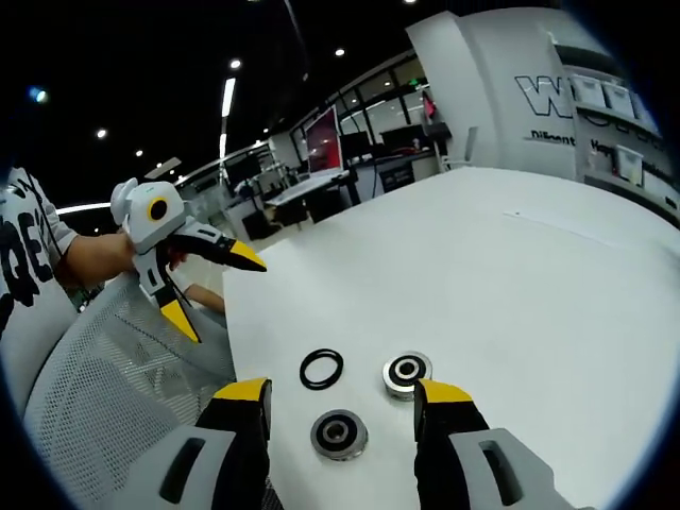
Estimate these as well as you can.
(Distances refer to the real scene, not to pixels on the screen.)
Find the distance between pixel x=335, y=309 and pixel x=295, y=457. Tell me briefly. About 0.19 metres apart.
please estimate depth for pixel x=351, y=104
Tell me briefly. 3.51 metres or so.
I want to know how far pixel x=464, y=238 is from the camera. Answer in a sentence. The depth is 0.35 metres.
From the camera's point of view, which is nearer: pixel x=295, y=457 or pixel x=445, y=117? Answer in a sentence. It's pixel x=295, y=457.
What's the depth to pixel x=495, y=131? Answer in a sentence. It's about 1.38 metres away.
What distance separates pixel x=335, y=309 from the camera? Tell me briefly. 0.29 metres.
